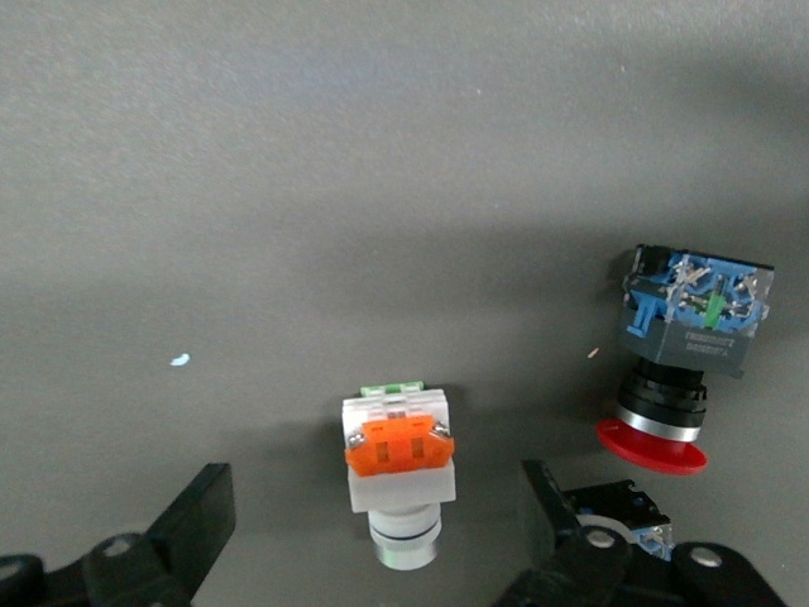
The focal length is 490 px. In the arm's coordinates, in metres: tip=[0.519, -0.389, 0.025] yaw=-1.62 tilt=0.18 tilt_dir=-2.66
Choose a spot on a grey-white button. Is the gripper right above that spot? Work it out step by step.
Grey-white button: at (398, 474)
Where the gripper would land: (377, 488)
Gap right in the image ~ 0.008 m
Gap up in the image ~ 0.004 m
Image right, in the arm's axes = (cos(yaw), sin(yaw)) = (cos(-1.62), sin(-1.62)) = (-0.049, -0.999)
Image up, in the arm's axes = (-sin(yaw), cos(yaw)) = (0.999, -0.049)
Move = gap right * image right + gap up * image up = 0.008 * (-0.049, -0.999) + 0.004 * (0.999, -0.049) = (0.004, -0.008) m
Goal = tip + move = (0.519, -0.389) + (0.004, -0.008) = (0.523, -0.397) m
Distance to move = sqrt(0.004**2 + (-0.008)**2) = 0.009 m
Lined up (within 0.02 m)? 0.009 < 0.02, so yes
